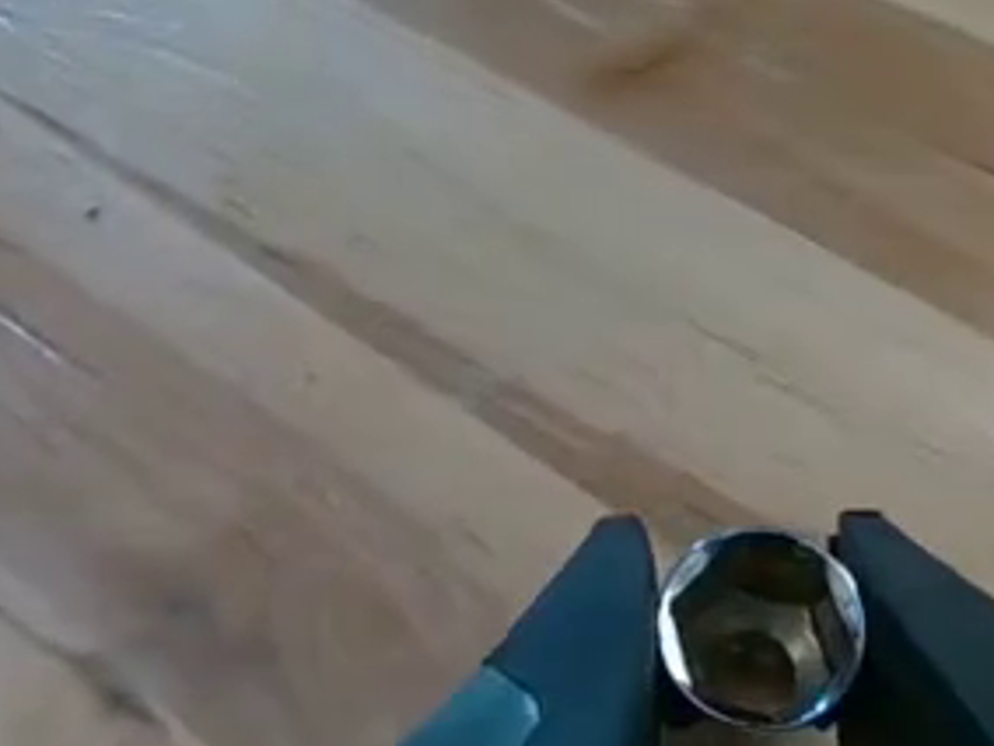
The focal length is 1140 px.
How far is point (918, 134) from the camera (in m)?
0.15
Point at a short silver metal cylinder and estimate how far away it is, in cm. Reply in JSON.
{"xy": [764, 621], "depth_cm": 9.1}
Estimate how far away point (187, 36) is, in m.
0.16
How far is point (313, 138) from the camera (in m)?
0.15
